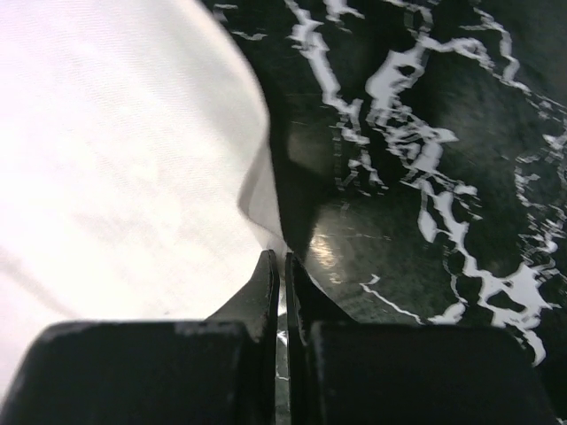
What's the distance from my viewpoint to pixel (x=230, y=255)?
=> ~19.9 cm
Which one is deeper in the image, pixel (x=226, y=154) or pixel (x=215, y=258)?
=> Pixel (x=215, y=258)
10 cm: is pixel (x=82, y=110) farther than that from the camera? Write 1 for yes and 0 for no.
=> 1
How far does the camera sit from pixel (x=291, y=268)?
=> ~12.0 cm
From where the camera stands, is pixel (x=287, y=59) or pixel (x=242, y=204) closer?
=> Pixel (x=287, y=59)
